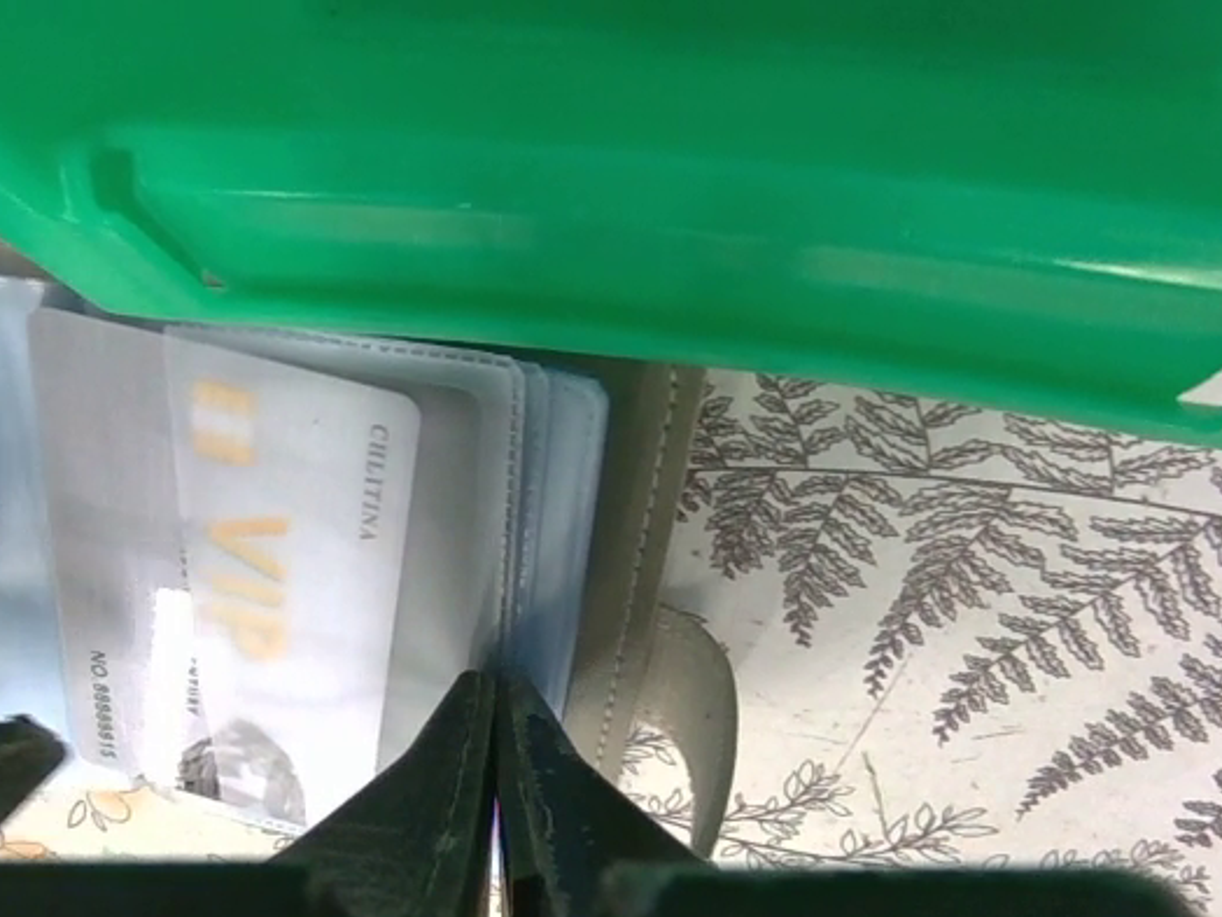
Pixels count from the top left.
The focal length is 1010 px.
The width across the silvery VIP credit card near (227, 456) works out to 52 mm.
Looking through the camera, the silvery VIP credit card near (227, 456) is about 136 mm away.
